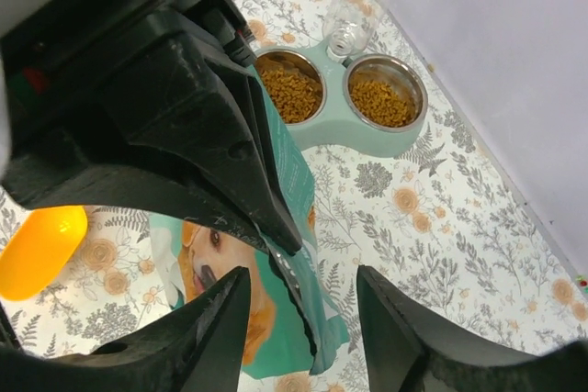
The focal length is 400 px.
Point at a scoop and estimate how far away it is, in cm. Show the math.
Location: (45, 240)
Edge pixels: (17, 233), (63, 267)
Span in pixels = sqrt((63 - 17)^2 + (267 - 233)^2) = 57 px
Real span ≈ 6.0 cm
Distance from the camera = focal length * real span / span in pixels = 400 * 6.0 / 57 = 42.1 cm
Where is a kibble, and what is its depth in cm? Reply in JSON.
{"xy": [294, 91], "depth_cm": 57.0}
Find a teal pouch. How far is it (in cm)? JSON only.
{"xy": [213, 252], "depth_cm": 25.2}
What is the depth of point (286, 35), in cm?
63.9
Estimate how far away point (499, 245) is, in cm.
62.0
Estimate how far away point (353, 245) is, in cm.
56.4
